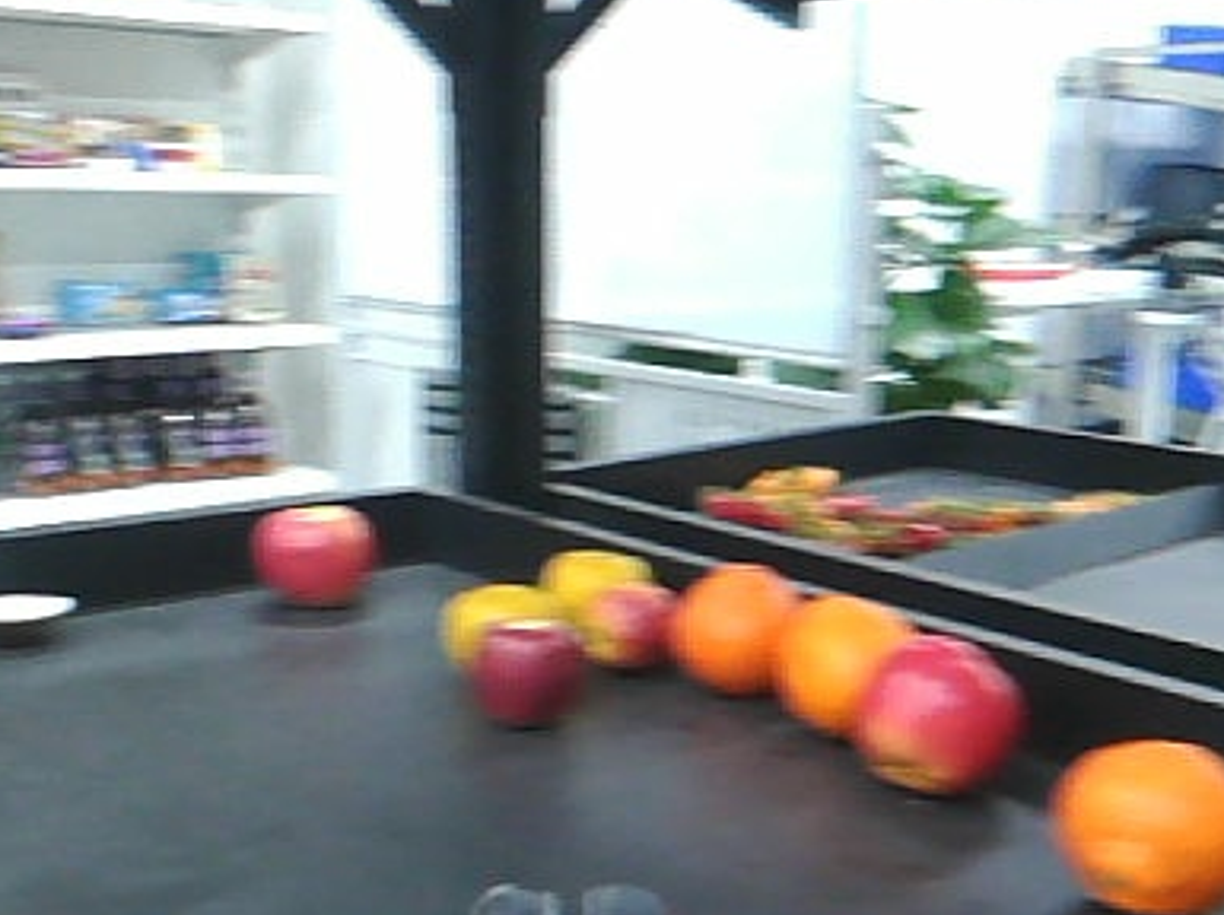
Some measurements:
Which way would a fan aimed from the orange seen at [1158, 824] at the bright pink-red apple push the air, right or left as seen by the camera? Left.
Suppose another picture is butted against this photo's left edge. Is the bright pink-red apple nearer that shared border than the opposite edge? No.
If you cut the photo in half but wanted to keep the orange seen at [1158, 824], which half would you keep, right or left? Right.
